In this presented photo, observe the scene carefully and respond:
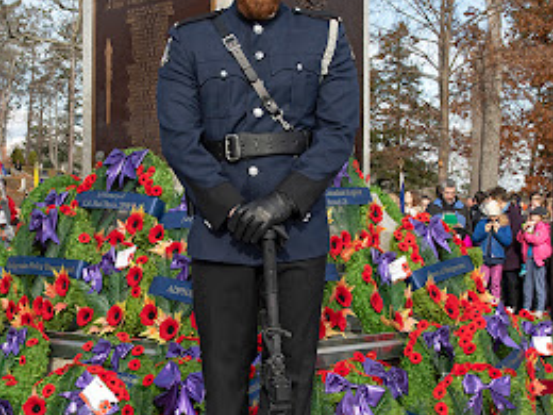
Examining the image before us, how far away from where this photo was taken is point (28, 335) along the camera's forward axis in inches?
183

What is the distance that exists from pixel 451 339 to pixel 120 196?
173 centimetres

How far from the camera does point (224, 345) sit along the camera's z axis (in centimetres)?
364

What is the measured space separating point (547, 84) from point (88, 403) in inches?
1130

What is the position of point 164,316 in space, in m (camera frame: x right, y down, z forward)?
(-0.50, 0.49, 4.54)

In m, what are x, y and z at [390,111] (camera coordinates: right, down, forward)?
(4.58, -3.87, 41.32)

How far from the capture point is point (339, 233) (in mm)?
4893

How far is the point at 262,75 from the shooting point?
12.0 feet

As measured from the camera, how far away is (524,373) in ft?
15.9

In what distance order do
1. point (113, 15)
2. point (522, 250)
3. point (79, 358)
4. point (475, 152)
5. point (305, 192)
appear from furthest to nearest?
1. point (475, 152)
2. point (522, 250)
3. point (113, 15)
4. point (79, 358)
5. point (305, 192)

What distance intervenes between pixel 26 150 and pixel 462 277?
72.1 meters

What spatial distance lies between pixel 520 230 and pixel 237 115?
41.7 feet

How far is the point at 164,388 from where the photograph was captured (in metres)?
4.13

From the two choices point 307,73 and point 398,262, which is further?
point 398,262

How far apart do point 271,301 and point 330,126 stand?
2.23 feet

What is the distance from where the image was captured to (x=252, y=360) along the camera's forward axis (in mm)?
3726

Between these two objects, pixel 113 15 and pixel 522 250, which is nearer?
pixel 113 15

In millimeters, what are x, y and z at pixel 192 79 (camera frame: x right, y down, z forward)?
(-306, -462, 3666)

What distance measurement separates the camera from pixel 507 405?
13.8 ft

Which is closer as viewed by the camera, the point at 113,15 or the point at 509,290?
the point at 113,15

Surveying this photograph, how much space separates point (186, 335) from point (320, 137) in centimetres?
120

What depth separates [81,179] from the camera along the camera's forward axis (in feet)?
17.2

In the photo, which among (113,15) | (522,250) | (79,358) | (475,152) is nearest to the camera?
(79,358)
